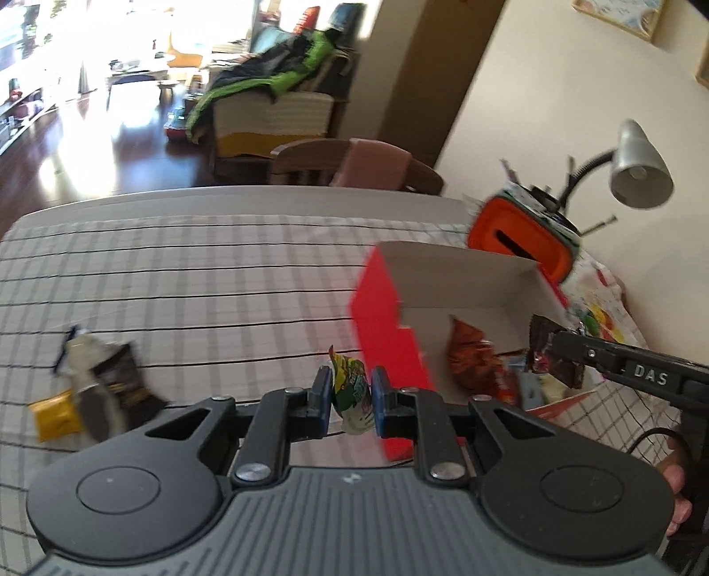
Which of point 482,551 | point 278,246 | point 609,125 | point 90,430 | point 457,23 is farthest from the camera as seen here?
point 457,23

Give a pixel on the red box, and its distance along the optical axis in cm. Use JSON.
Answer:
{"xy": [381, 328], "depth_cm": 32.8}

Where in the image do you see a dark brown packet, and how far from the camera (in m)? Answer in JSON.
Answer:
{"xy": [124, 380], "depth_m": 0.239}

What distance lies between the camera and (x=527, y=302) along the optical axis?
46.0 centimetres

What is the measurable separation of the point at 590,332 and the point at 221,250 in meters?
0.684

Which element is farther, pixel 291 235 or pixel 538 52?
pixel 538 52

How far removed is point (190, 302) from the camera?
362 millimetres

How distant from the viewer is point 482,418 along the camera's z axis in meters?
0.081

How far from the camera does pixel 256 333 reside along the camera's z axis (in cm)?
36.1

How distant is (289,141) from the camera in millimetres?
1782

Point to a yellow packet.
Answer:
(54, 414)

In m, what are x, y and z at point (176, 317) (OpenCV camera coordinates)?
(-0.199, 0.026, 0.343)

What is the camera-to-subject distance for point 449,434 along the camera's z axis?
0.073 meters

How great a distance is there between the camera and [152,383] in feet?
0.927

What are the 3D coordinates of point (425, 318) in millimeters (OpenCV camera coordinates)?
(102, 32, 443)

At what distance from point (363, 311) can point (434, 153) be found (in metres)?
2.415

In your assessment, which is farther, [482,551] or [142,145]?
[142,145]

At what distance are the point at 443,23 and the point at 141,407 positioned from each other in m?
2.419

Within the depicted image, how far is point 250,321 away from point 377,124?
209.0 centimetres

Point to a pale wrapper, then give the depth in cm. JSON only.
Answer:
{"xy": [77, 353], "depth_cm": 24.6}

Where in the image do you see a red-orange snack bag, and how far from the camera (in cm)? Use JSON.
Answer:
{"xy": [481, 362], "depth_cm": 34.1}

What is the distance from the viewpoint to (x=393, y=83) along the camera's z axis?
6.041 feet
